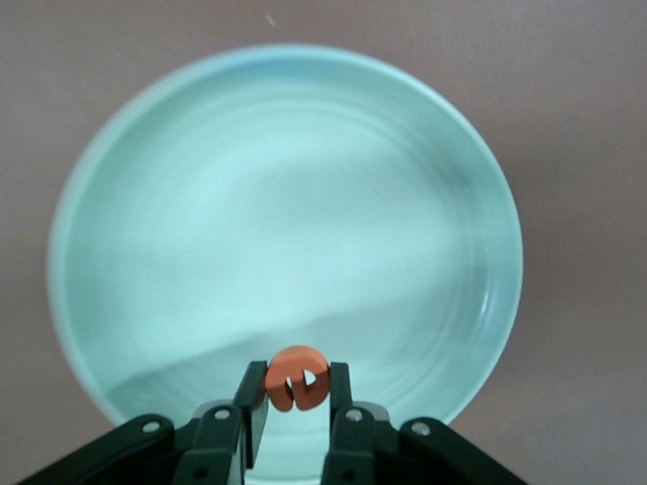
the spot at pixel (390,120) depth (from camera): 17 cm
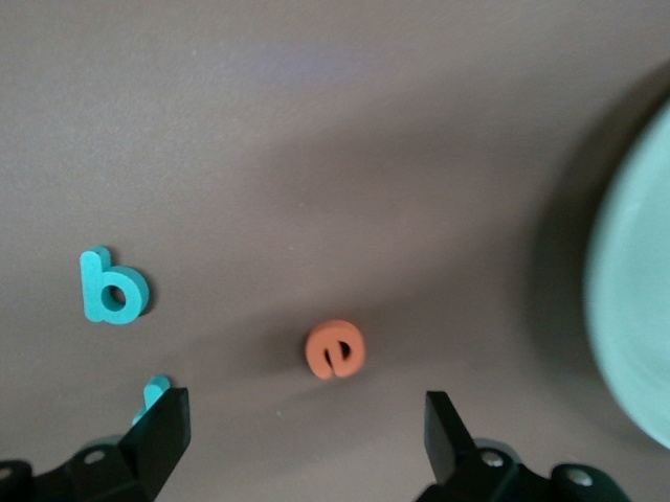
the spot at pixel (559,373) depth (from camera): 19 cm
